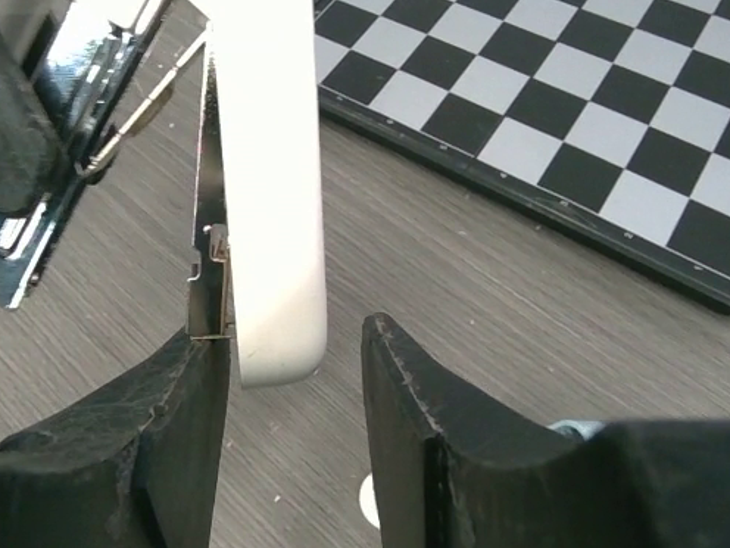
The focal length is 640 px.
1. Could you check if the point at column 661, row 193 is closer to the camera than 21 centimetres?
No
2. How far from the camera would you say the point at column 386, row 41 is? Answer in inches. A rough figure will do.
16 inches
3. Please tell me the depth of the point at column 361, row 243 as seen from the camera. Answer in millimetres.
357 millimetres
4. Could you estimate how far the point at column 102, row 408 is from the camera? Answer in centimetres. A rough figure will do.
8 centimetres
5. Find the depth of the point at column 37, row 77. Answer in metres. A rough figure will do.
0.10 metres
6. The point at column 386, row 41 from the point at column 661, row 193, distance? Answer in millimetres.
185 millimetres
